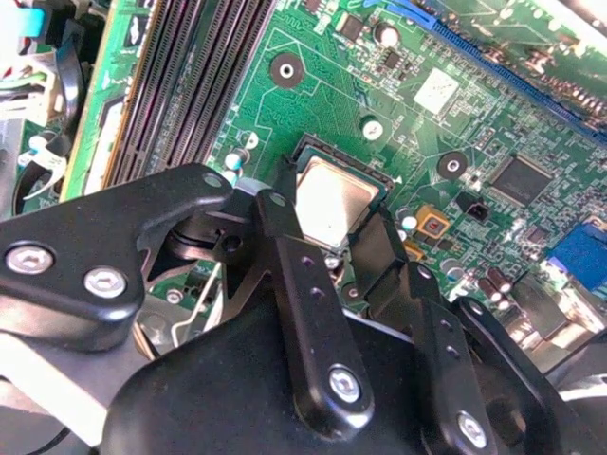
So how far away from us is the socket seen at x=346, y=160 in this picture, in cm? 14.9 cm
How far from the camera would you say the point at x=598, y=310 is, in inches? 6.2 in
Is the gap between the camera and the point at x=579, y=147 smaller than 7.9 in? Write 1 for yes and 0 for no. 1
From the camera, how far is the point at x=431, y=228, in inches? 6.2 in
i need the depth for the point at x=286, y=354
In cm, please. 7.0 cm
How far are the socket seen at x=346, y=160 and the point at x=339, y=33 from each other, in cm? 4.6 cm
